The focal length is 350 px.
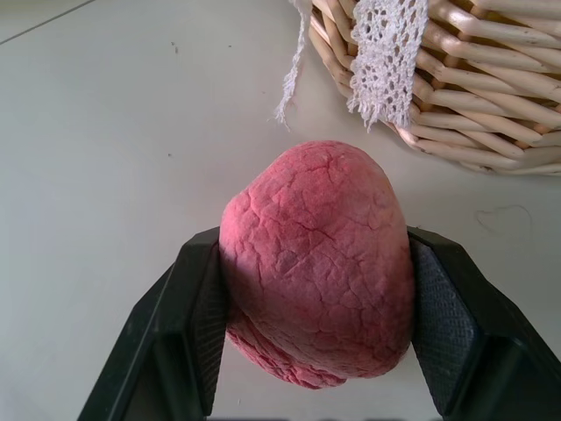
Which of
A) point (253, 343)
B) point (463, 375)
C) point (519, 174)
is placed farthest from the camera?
point (519, 174)

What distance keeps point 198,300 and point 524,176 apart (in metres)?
0.150

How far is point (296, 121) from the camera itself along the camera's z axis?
0.163 m

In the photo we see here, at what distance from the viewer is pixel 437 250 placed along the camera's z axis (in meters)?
0.072

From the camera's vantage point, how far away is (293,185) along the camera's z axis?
77 mm

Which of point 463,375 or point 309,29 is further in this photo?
point 309,29

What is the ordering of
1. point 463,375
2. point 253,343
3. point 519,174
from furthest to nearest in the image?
point 519,174
point 253,343
point 463,375

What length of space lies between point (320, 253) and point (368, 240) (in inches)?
0.43

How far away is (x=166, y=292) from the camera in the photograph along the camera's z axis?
6.6cm

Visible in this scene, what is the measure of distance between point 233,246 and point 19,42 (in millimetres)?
225

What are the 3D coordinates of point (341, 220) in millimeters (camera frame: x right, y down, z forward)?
(13, 2, 73)

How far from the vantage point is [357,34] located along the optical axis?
0.395ft

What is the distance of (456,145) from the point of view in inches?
5.47

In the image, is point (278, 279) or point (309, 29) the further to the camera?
point (309, 29)

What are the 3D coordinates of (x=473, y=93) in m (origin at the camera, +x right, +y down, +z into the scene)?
(0.067, -0.041, 0.118)

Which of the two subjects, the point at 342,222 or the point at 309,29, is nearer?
the point at 342,222

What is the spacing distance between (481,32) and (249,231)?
0.298ft

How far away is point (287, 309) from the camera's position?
2.79 inches

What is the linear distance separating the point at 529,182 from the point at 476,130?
43 mm

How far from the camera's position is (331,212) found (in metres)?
0.073

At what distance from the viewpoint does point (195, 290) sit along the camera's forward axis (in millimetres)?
65

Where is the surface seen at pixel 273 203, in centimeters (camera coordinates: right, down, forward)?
(-0.2, -0.2, 7.5)

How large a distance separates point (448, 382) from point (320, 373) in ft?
0.100
